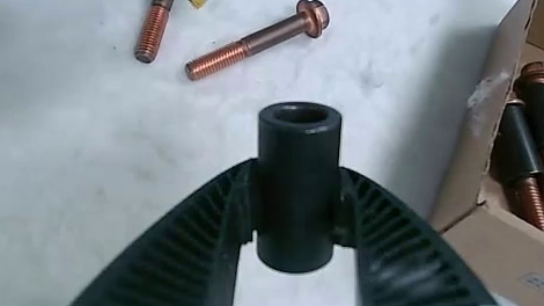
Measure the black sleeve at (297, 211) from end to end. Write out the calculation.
True size: about 4.3 cm
Edges: (296, 273), (300, 102)
Size in pixels = sqrt((300 - 296)^2 + (273 - 102)^2) = 171 px
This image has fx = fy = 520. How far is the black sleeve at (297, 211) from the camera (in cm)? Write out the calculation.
Depth = focal length * true size / size in pixels = 520 * 4.3 / 171 = 13.1 cm
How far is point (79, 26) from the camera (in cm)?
24.2
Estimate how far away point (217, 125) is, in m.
0.23
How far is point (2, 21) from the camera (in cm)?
23.5
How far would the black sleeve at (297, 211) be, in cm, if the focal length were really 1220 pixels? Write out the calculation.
Depth = focal length * true size / size in pixels = 1220 * 4.3 / 171 = 30.7 cm
